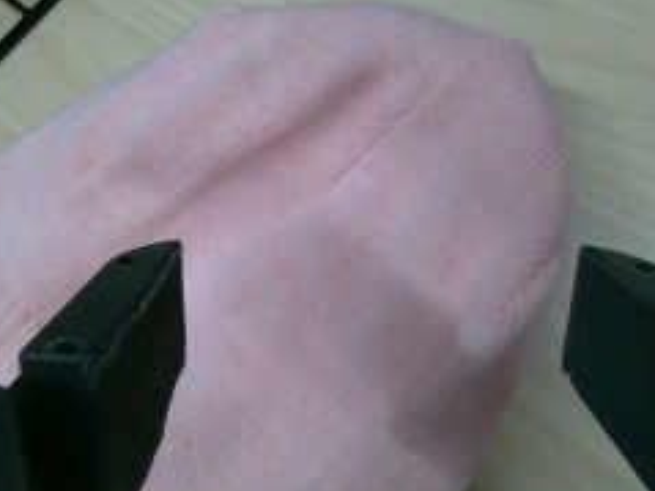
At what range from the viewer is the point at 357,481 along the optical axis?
5.24 inches

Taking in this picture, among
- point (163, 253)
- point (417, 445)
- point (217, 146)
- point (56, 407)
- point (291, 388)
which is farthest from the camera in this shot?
point (217, 146)

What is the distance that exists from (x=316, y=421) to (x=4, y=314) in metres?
0.105

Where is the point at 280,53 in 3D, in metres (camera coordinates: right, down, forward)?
(-0.013, -0.054, 0.168)

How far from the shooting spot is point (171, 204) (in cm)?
18.2

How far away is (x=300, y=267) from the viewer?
161mm

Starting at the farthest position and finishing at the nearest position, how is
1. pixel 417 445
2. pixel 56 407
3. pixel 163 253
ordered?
pixel 417 445
pixel 163 253
pixel 56 407

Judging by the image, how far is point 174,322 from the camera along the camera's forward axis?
92mm

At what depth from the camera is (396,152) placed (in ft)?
0.533

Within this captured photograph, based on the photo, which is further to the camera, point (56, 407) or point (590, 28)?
point (590, 28)

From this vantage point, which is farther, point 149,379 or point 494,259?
point 494,259

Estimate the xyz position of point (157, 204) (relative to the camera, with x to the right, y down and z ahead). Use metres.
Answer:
(-0.052, -0.013, 0.182)

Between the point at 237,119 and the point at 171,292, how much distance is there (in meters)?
0.091

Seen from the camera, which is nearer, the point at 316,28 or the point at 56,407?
the point at 56,407

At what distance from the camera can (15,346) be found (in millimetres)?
183

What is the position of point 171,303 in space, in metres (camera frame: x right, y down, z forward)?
(-0.024, 0.009, 0.091)

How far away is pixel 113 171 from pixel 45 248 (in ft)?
0.106

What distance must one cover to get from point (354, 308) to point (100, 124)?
0.098 meters

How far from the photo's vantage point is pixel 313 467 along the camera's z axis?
5.66 inches

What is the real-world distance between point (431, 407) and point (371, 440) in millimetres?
16

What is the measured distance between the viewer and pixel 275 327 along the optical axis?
0.157 metres

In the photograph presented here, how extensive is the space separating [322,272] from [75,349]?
95 millimetres

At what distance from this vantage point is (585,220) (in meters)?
0.178
